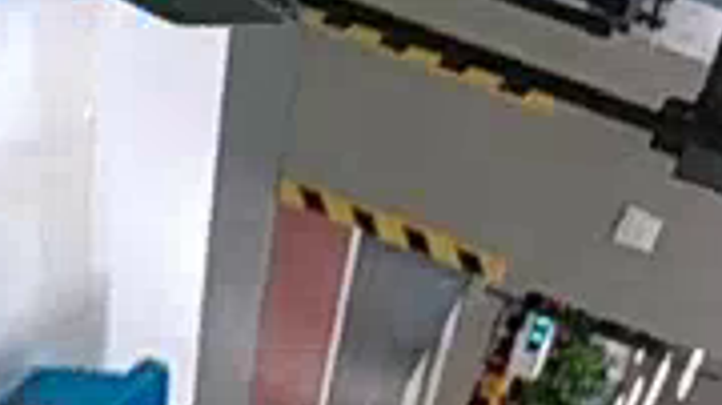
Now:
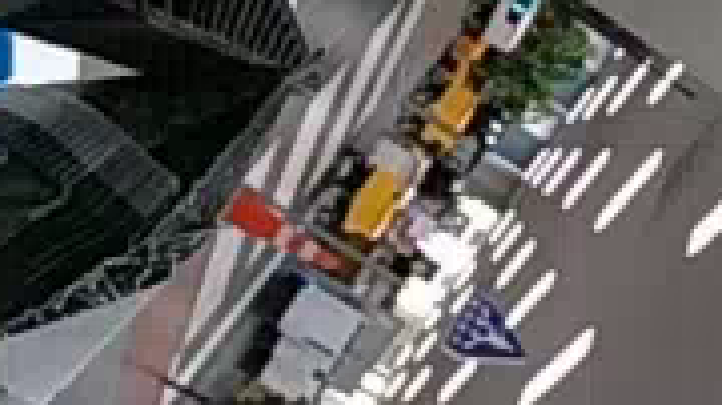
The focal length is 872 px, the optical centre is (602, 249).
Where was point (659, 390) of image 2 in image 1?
out of view
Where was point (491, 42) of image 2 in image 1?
[515, 373]
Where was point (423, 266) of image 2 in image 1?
out of view
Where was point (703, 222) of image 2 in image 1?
out of view
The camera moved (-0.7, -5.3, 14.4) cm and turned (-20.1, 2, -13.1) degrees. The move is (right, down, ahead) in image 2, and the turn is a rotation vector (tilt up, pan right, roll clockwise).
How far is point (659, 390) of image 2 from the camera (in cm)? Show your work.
In image 1: out of view, so can't triangulate
Estimated depth ≈ 475.9 cm
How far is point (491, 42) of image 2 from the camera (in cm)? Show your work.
In image 1: (515, 373)
Lens distortion: small
Without the rotation = (515, 373) rotated by (20.1, -2, 13.1) degrees = (492, 39)
Disparity in y = 39 − 42 = -3 px, too small to triangulate
Estimated depth ≈ 970.4 cm
